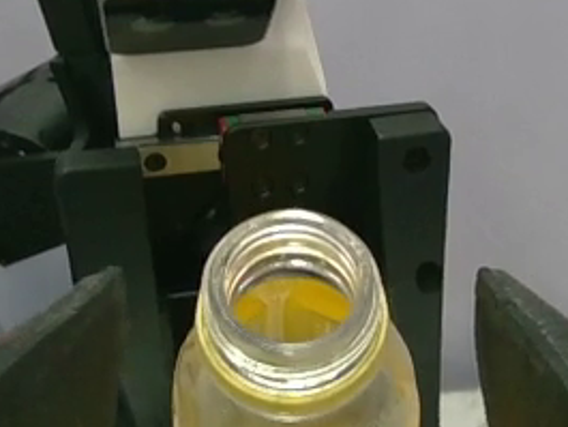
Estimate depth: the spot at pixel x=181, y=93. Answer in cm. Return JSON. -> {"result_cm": 23.1}
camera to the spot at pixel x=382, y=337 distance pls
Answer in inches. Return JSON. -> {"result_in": 5.2}
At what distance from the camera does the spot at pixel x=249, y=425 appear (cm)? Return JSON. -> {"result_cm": 14.2}
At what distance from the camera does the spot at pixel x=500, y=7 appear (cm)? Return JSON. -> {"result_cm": 59.7}
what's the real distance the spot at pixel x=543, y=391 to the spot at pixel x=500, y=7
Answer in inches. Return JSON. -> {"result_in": 21.4}
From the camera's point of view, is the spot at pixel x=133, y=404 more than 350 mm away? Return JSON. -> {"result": false}
